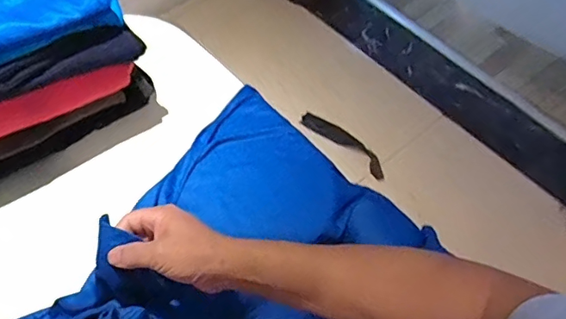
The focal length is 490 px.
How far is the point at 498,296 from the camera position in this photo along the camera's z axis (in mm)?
391

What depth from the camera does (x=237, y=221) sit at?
65.4 centimetres

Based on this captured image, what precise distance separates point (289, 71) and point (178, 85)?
752mm

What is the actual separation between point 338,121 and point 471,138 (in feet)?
1.22

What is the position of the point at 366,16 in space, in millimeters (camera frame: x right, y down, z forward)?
(284, -488, 1738)

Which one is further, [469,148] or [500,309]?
[469,148]

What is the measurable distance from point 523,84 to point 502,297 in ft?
4.68

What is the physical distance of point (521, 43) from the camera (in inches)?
57.74

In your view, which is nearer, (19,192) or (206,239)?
(206,239)

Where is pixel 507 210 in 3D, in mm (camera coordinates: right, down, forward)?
(584, 136, 1308)

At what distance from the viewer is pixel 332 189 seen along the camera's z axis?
68.9 centimetres

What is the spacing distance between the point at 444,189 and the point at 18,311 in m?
1.11

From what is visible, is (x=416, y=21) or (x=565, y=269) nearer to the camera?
(x=565, y=269)

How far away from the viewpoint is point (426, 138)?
1410 millimetres

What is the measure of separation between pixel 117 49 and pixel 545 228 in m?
1.13

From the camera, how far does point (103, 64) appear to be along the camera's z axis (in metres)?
0.62

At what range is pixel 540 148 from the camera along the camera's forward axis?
56.42 inches

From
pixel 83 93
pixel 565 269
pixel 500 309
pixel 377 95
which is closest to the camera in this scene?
pixel 500 309

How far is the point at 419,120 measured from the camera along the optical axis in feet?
4.68

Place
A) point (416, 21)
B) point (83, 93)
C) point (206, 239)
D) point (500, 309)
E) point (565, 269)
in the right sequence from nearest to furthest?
1. point (500, 309)
2. point (206, 239)
3. point (83, 93)
4. point (565, 269)
5. point (416, 21)

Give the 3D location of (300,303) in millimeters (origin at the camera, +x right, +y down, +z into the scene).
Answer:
(16, 138, 465)

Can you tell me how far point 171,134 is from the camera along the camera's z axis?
2.355ft

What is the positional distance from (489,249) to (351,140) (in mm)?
468
